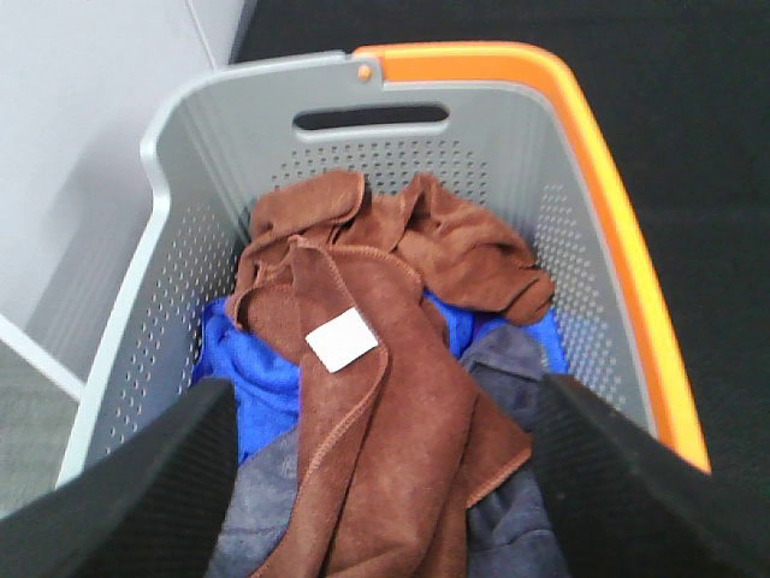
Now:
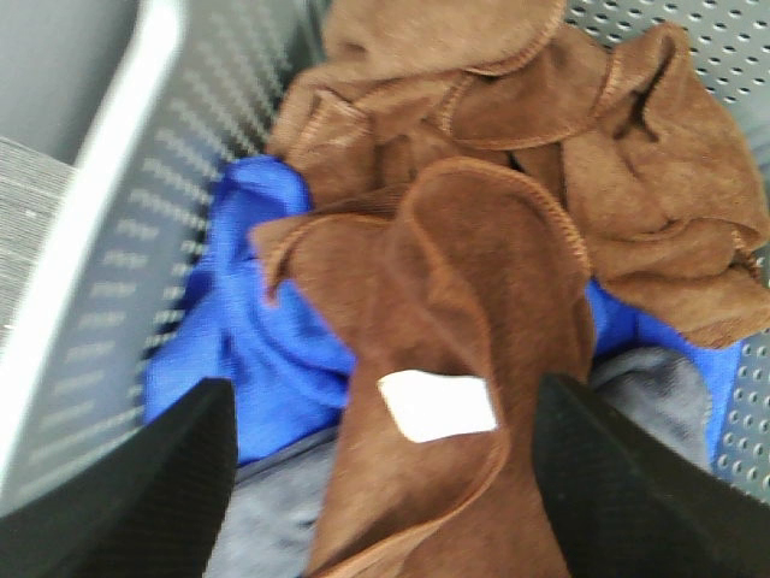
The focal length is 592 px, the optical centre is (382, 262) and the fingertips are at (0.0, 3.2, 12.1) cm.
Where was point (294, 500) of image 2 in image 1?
[282, 456]
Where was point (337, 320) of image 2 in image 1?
[285, 349]
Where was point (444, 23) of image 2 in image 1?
[307, 199]
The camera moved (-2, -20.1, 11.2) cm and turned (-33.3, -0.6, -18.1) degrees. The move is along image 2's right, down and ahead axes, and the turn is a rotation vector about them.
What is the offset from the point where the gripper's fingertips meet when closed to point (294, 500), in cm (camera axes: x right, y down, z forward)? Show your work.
Same point in image 1: (282, 456)
Lens distortion: small
Corrected for the turn = (282, 456) rotated by (33.3, 0.6, 18.1) degrees = (289, 67)
Disparity in y = 67 - 500 = -433 px
Pixels from centre = 67 - 262 = -195 px
Depth = (focal length × move down - pixels from centre × move ahead) / disparity = (592 × (-20.1) - (-195) × 11.2) / (-433) = (-11899.2 - (-2184)) / (-433) = -9715.2 / (-433) = 22.4 cm
Right of the camera = (x - centre x) × depth / focal length = (294 - 382) × 22.4 / 592 = -3.3 cm
Down from the camera = (y - centre y) × depth / focal length = (500 - 262) × 22.4 / 592 = 9.0 cm
From the fingertips = (right, down, depth) - fingertips = (-3.3, 9.0, 22.4) - (0.0, 3.2, 12.1) = (-3.3, 5.8, 10.3) cm
Between the fingers? no
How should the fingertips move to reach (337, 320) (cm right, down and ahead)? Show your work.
Same point in image 1: (285, 349)
Lens distortion: small
Corrected for the turn = (285, 349) rotated by (33.3, 0.6, 18.1) degrees = (316, -46)
Disparity in y = -46 - 320 = -366 px
Pixels from centre = -46 - 262 = -308 px
Depth = (focal length × move down - pixels from centre × move ahead) / disparity = (592 × (-20.1) - (-308) × 11.2) / (-366) = (-11899.2 - (-3449.6)) / (-366) = -8449.6 / (-366) = 23.1 cm
Right of the camera = (x - centre x) × depth / focal length = (337 - 382) × 23.1 / 592 = -1.8 cm
Down from the camera = (y - centre y) × depth / focal length = (320 - 262) × 23.1 / 592 = 2.3 cm
From the fingertips = (right, down, depth) - fingertips = (-1.8, 2.3, 23.1) - (0.0, 3.2, 12.1) = (-1.8, -0.9, 11.0) cm
Between the fingers? no
